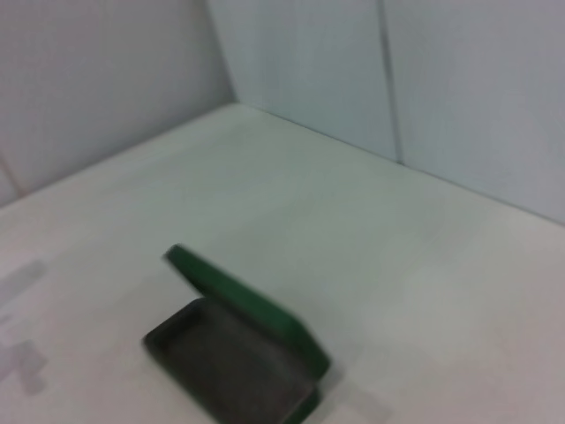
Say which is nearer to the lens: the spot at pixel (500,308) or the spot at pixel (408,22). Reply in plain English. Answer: Should be the spot at pixel (500,308).
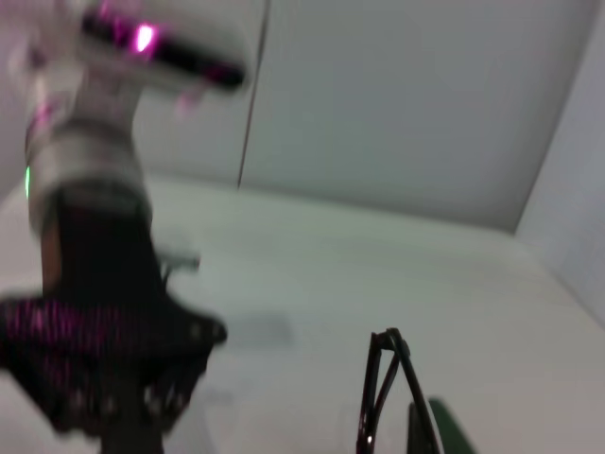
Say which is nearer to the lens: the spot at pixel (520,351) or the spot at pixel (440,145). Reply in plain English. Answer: Should be the spot at pixel (520,351).
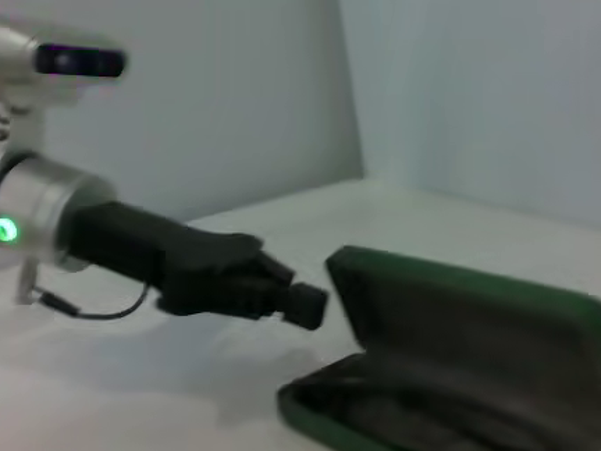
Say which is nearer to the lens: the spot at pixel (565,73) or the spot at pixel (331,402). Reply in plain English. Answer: Should be the spot at pixel (331,402).
